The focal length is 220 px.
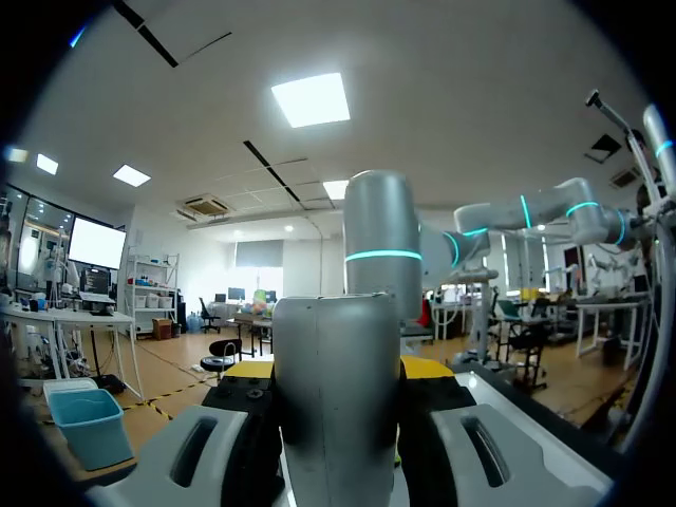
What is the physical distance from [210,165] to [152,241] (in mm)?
2616

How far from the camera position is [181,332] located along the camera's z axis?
3785 mm

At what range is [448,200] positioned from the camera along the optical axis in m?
3.546

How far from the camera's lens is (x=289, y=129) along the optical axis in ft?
6.438

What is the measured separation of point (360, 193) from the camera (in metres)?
0.261

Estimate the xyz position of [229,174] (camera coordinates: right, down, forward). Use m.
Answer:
(-1.600, -1.223, 2.694)

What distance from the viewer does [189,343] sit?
10.245ft

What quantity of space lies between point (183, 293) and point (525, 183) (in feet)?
23.243

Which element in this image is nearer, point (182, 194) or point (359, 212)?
point (359, 212)

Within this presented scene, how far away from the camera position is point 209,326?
4.423 m

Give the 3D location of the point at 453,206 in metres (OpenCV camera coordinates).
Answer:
(2.078, -1.036, 3.763)

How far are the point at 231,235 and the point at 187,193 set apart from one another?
2.085 metres

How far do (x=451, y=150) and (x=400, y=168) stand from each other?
0.750 metres

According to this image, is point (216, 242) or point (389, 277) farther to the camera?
point (216, 242)

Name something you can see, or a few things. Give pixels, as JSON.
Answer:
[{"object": "probe", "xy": [338, 412]}]

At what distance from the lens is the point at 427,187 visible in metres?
3.181

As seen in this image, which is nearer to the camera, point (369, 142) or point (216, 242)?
point (369, 142)

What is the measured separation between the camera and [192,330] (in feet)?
13.447
